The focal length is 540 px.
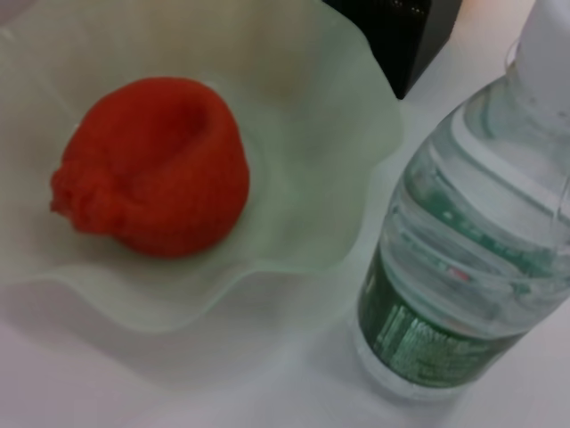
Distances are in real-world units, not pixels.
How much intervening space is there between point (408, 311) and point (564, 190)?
0.230 ft

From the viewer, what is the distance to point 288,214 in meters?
0.291

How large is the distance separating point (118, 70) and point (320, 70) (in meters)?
0.119

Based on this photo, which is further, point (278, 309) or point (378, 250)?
point (278, 309)

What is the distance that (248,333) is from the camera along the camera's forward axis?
0.841 ft

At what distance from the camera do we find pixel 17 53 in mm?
286

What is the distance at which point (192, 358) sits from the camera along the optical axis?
24.9 cm

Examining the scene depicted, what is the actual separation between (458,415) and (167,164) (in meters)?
0.167

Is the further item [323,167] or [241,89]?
[241,89]

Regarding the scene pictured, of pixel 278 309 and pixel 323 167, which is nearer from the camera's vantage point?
pixel 278 309

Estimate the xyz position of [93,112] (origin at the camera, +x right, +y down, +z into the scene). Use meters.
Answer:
(-0.087, -0.048, 0.256)

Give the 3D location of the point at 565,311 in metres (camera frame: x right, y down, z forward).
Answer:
(0.138, 0.046, 0.264)

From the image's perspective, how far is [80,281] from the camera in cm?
21.6

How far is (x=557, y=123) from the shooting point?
0.378 feet

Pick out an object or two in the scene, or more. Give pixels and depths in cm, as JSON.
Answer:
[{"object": "plate", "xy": [294, 178], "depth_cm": 30.5}, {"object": "bottle", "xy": [464, 267], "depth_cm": 15.2}, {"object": "fruit", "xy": [150, 169], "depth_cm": 24.1}, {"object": "pen holder", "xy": [402, 37], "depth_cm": 30.4}]

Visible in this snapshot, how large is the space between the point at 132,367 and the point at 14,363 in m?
0.053

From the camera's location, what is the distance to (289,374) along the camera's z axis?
0.806 feet

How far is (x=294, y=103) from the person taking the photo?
1.058ft
